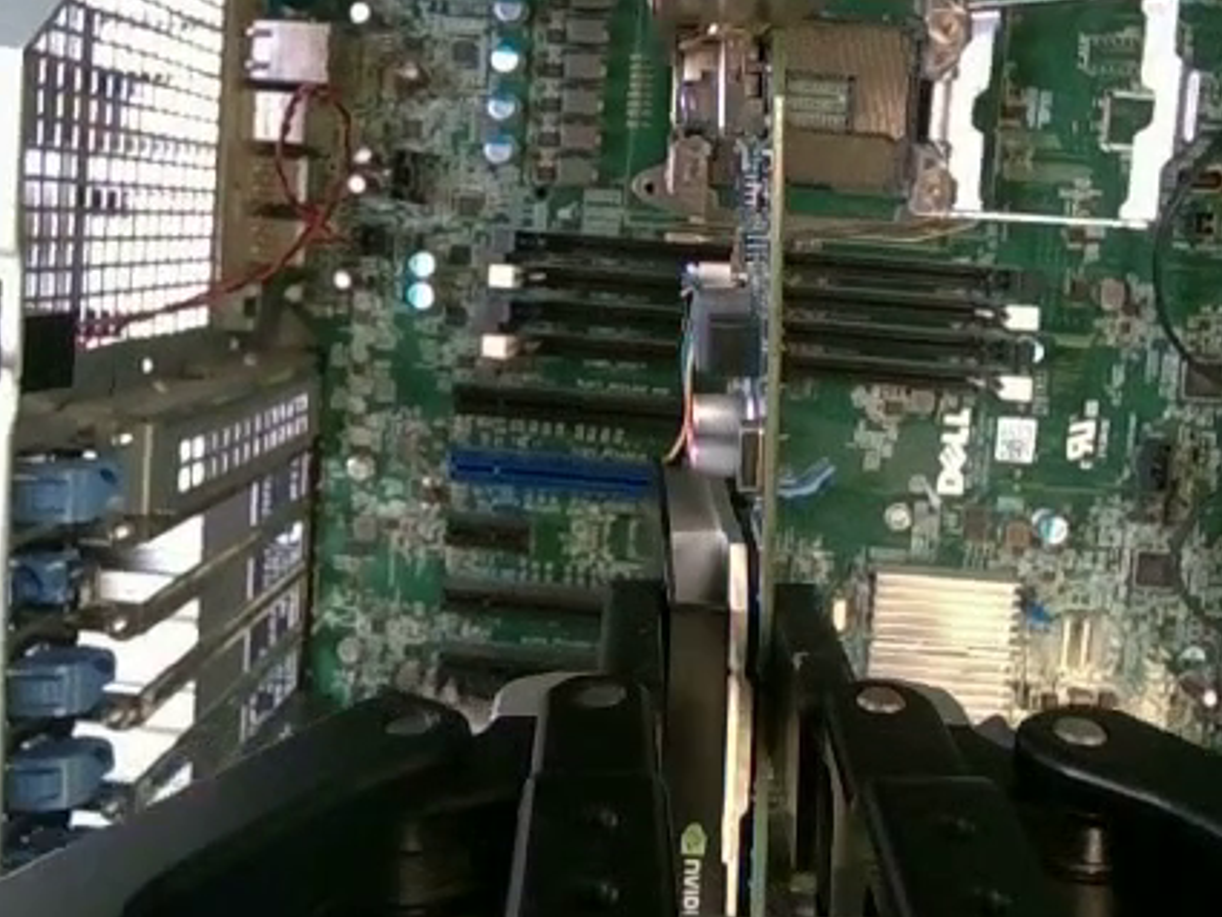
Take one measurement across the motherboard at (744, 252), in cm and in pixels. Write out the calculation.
Physical size ≈ 25.7 cm
Edge pixels: (263, 230), (1145, 271)
Size in pixels = √((1145 - 263)² + (271 - 230)²) = 883 px
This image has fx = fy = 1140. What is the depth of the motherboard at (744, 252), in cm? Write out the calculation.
Depth = focal length × physical size / size in pixels = 1140 × 25.7 / 883 = 33.2 cm
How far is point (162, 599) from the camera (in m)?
0.255
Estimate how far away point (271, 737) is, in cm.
33.3
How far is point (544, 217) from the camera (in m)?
0.339
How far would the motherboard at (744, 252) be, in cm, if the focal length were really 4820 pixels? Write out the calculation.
Depth = focal length × physical size / size in pixels = 4820 × 25.7 / 883 = 140.3 cm
